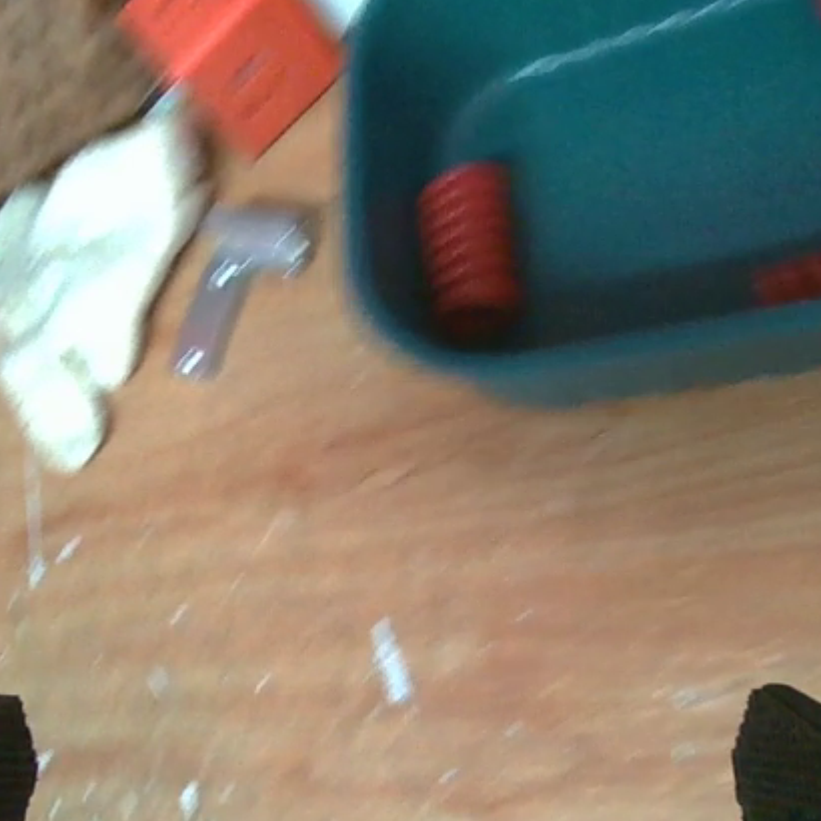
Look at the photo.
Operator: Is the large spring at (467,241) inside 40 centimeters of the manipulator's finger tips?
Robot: yes
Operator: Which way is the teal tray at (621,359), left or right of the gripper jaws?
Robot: right
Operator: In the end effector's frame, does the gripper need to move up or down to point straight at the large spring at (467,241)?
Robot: up
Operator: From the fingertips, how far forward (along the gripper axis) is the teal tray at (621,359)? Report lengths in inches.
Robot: 4.5
